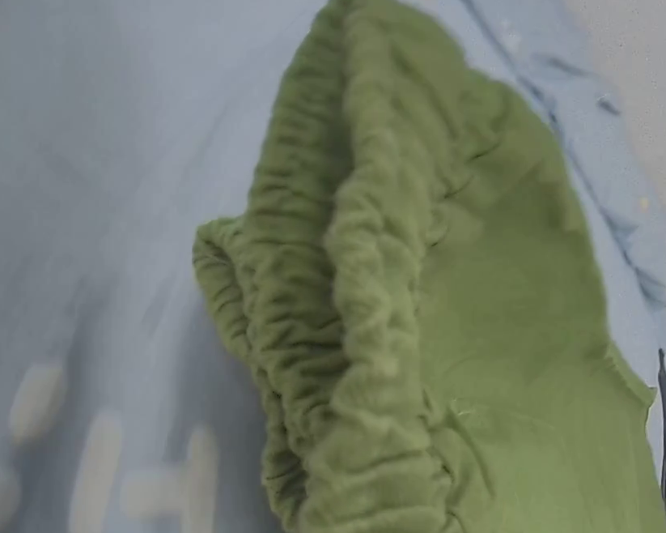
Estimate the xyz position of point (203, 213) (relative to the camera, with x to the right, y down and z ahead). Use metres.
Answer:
(-0.035, -0.015, 0.119)

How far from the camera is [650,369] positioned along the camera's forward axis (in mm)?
534

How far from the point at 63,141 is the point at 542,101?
1.727 ft

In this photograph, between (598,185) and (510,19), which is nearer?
(510,19)

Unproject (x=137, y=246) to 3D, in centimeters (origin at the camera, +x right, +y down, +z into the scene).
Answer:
(-4.7, -0.6, 10.2)

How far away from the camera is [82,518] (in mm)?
68

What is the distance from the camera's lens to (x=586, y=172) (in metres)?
0.537

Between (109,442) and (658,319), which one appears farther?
(658,319)

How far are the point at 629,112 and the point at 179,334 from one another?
5.894ft

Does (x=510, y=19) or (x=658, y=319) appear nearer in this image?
(x=510, y=19)

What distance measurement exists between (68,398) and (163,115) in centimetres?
8.1

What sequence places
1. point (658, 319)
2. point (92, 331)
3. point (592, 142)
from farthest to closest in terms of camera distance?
point (658, 319) → point (592, 142) → point (92, 331)

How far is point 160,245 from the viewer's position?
4.18 inches

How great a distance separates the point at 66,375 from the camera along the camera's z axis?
79mm

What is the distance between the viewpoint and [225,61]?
5.81 inches

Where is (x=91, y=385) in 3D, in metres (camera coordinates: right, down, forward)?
(-0.052, 0.022, 0.081)

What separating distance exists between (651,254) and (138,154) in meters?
0.798

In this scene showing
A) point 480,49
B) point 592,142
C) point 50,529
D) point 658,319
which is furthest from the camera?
point 658,319

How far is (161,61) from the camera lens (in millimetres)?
129

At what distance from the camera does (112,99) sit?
0.112 metres

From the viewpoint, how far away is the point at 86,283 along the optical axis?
0.090 metres

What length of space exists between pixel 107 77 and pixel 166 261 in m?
0.057

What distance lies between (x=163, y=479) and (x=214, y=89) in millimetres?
117
